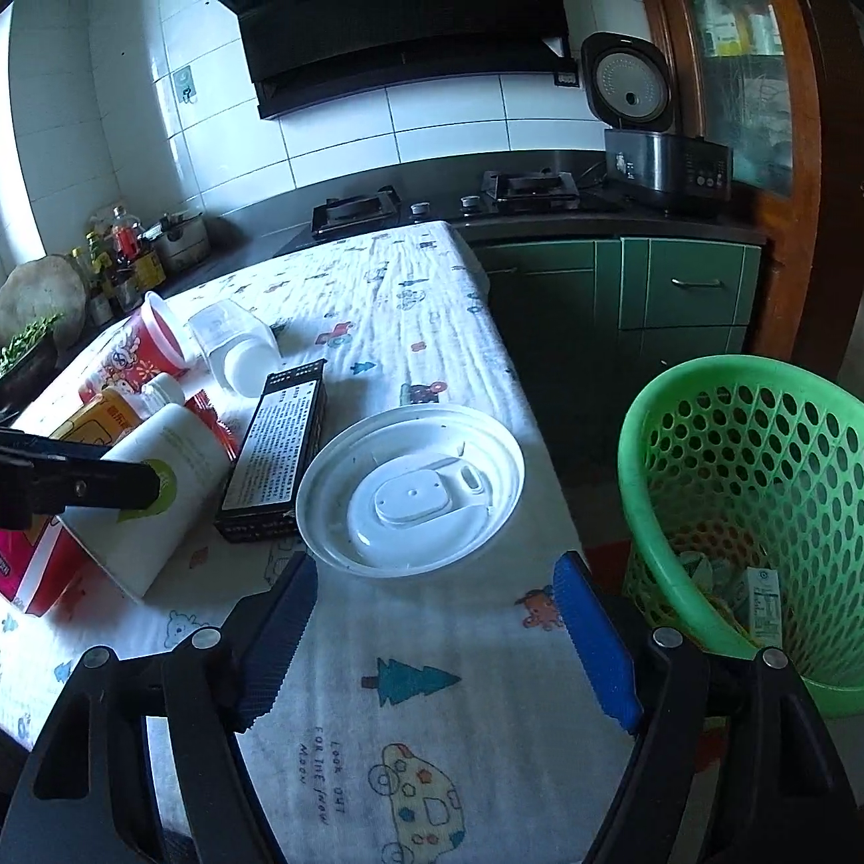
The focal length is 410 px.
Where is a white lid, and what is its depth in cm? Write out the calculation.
Location: (412, 487)
Opposite edges: (299, 527), (521, 453)
Apparent size = √((521 - 299)² + (527 - 453)²) = 234 px
Actual size ≈ 9.4 cm
Distance from the camera = focal length · actual size / apparent size = 410 · 9.4 / 234 = 16.5 cm
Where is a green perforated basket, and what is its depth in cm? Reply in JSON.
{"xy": [748, 460], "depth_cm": 28.0}
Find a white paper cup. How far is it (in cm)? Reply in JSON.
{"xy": [131, 544], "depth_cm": 13.4}
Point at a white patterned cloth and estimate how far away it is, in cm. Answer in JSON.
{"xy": [434, 721], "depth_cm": 10.9}
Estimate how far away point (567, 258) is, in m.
0.687
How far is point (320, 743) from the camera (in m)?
0.106
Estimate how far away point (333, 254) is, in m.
0.566
